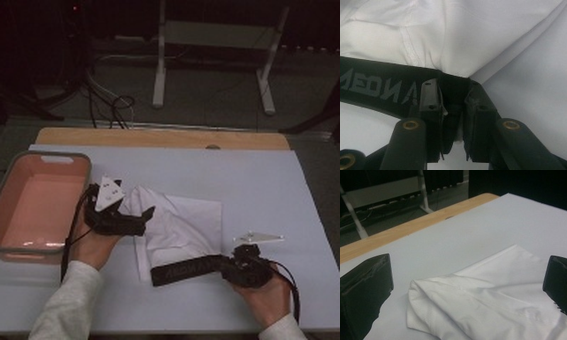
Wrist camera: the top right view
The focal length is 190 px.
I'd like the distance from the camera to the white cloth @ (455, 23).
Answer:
Looks like 16.3 cm.
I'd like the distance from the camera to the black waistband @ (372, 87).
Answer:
Looks like 14.4 cm.
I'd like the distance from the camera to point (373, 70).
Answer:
Looks like 14.7 cm.
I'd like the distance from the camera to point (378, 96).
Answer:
Looks like 13.9 cm.
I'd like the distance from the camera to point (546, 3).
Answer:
Looks like 16.9 cm.
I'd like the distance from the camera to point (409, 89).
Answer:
Looks like 13.0 cm.
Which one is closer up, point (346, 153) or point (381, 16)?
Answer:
I'd say point (346, 153).
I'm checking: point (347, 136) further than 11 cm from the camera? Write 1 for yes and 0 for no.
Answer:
1
